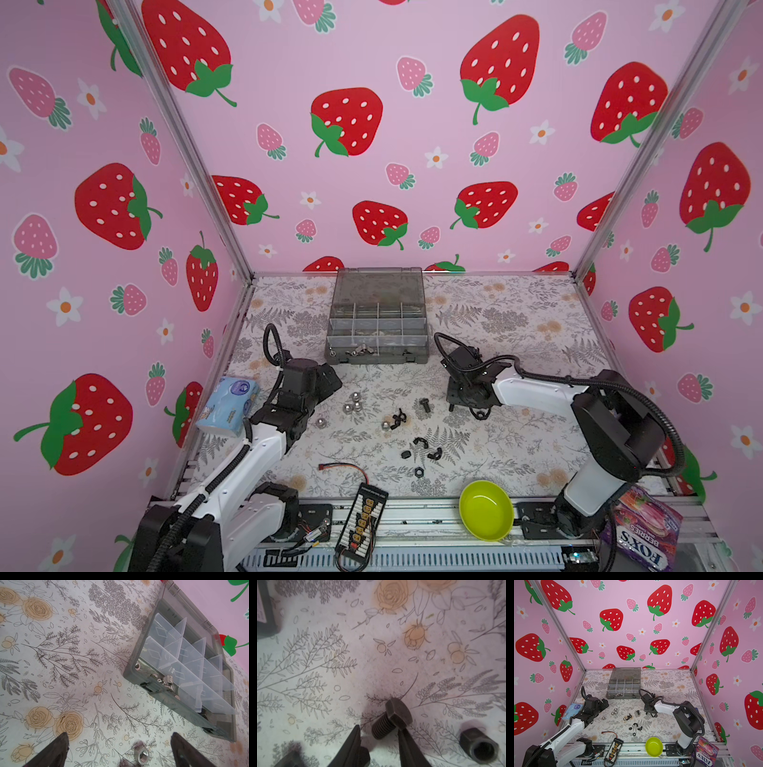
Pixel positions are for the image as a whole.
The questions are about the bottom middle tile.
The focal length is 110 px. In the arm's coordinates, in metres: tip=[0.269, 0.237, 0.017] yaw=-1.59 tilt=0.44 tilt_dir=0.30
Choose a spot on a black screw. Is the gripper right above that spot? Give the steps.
Black screw: pixel (391, 719)
Going straight down, the gripper lands at: (378, 730)
Offset right in the image: about 0.012 m
Offset up in the image: about 0.016 m
Image right, in the arm's axes = (cos(yaw), sin(yaw)) = (cos(-1.59), sin(-1.59)) = (-0.019, -1.000)
Image up, in the arm's axes = (-sin(yaw), cos(yaw)) = (1.000, -0.019)
Move = offset right * image right + offset up * image up = 0.012 * (-0.019, -1.000) + 0.016 * (1.000, -0.019) = (0.016, -0.012) m
Target = tip + move = (0.269, 0.237) + (0.016, -0.012) = (0.285, 0.225) m
Distance to move = sqrt(0.016^2 + (-0.012)^2) = 0.02000 m
Lined up (within 0.02 m)? 0.02000 >= 0.02, so no
